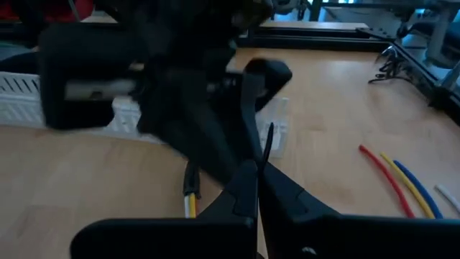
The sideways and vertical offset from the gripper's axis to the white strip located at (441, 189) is 195 mm to the right and 79 mm down.
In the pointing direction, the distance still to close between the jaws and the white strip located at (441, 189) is 98 mm.
